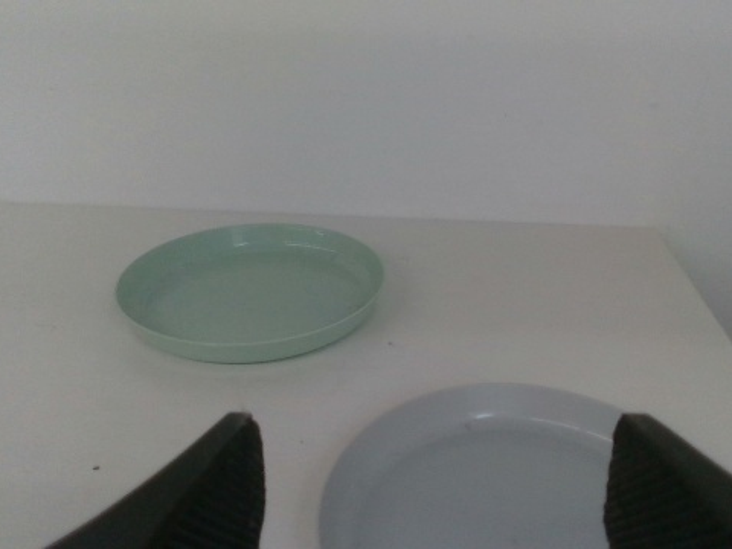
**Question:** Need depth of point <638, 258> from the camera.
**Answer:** 22.3in

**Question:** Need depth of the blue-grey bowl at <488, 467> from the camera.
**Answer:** 13.7in

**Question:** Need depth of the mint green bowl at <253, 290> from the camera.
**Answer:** 20.5in

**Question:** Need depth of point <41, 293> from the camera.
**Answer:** 20.2in

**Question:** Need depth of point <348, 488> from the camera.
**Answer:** 13.1in

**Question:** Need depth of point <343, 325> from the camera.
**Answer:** 17.8in

